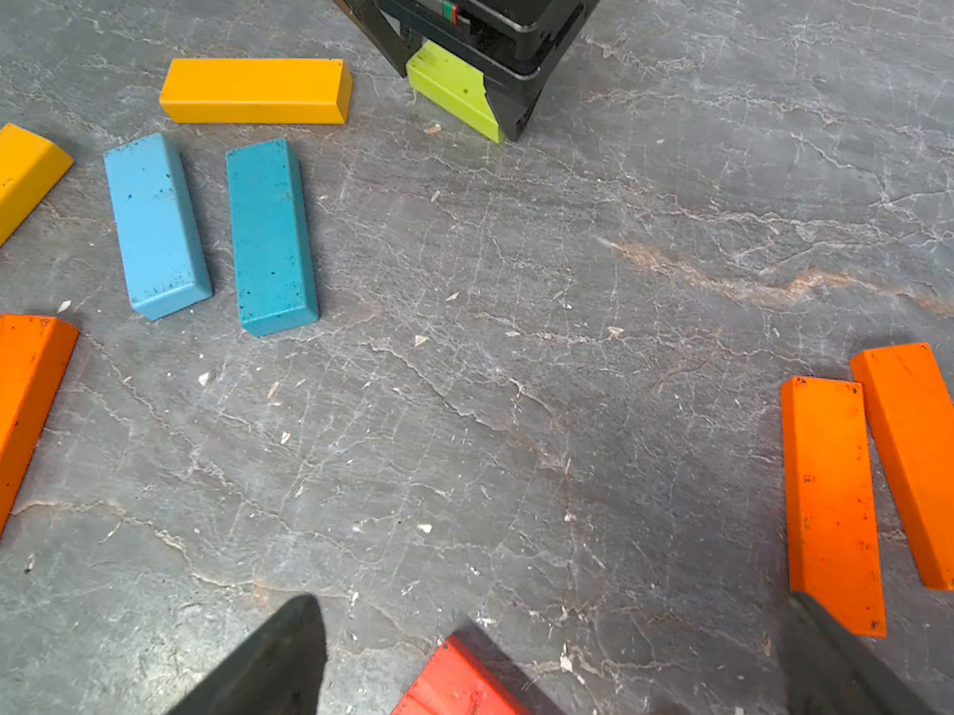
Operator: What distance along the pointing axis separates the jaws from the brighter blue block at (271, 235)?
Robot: Approx. 17.5 centimetres.
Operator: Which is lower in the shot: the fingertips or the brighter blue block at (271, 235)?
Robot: The fingertips are lower in the shot.
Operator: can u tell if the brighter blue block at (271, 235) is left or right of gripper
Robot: Hmm, left.
